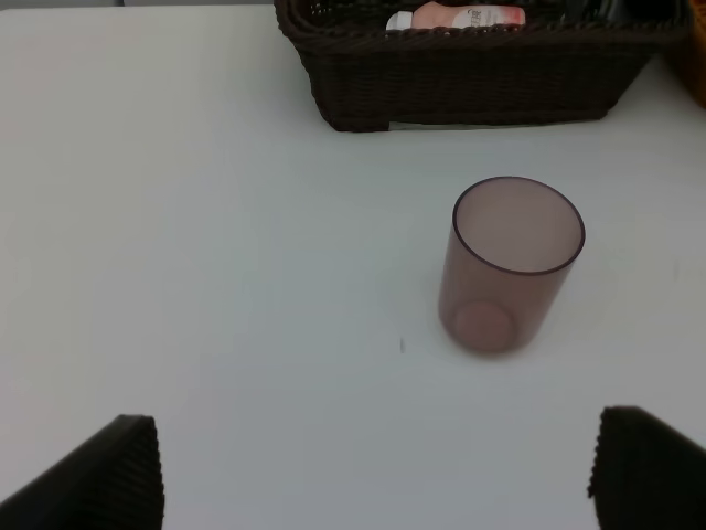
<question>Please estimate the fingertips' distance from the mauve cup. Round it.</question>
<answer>11 inches</answer>
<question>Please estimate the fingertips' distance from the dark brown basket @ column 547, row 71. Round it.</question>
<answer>17 inches</answer>
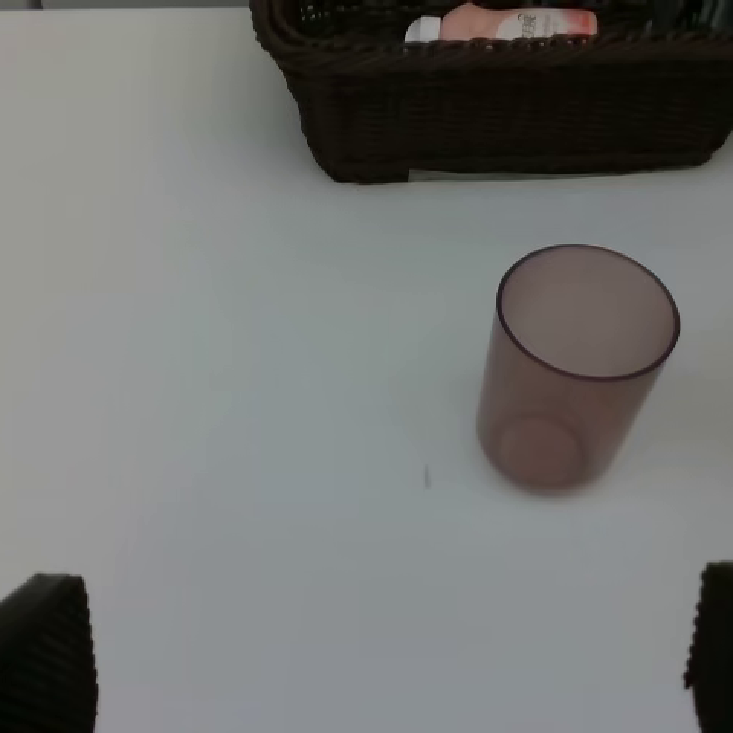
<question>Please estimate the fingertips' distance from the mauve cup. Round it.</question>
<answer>11 inches</answer>
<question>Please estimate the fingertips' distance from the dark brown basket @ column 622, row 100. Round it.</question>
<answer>17 inches</answer>
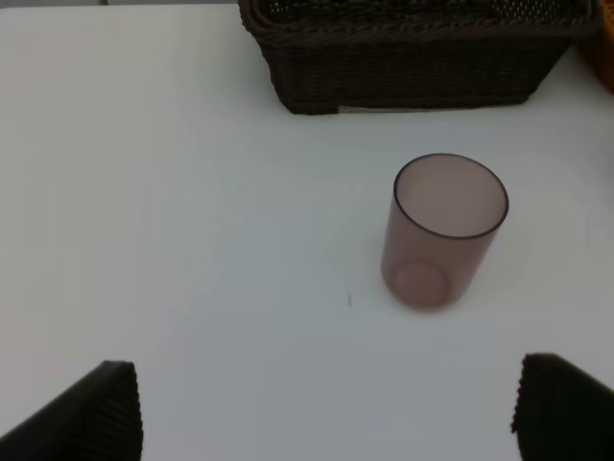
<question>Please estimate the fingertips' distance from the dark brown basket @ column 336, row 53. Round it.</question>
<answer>15 inches</answer>
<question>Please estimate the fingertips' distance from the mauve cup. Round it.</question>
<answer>11 inches</answer>
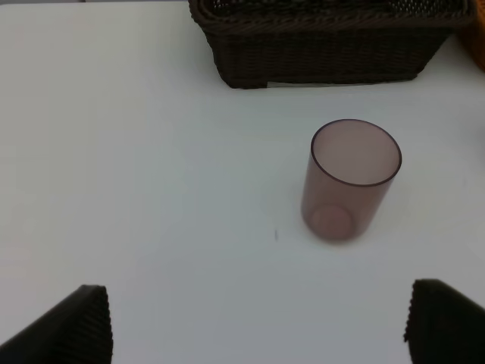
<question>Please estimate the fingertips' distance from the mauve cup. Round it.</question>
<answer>11 inches</answer>
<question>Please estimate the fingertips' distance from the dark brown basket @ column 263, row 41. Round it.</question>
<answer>15 inches</answer>
